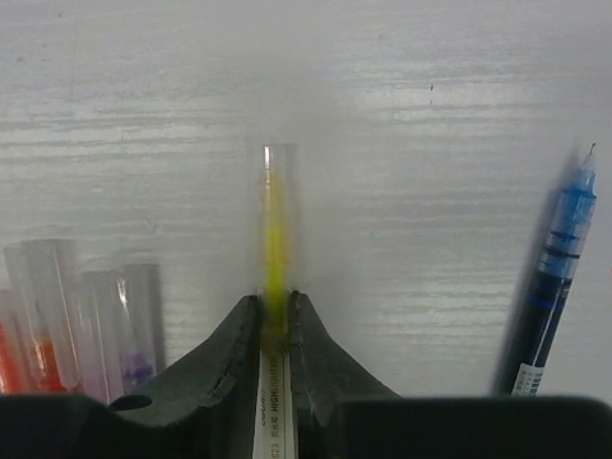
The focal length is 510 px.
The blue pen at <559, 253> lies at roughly 14.6 cm from the camera.
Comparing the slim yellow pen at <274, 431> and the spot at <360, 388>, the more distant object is the slim yellow pen at <274, 431>.
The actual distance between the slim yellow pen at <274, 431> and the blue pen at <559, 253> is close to 10.1 cm.
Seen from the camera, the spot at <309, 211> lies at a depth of 14.6 cm.
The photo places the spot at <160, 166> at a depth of 14.2 cm.
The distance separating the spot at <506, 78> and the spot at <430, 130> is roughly 2.5 cm.
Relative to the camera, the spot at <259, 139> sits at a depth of 14.2 cm.
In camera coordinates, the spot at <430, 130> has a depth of 14.3 cm.
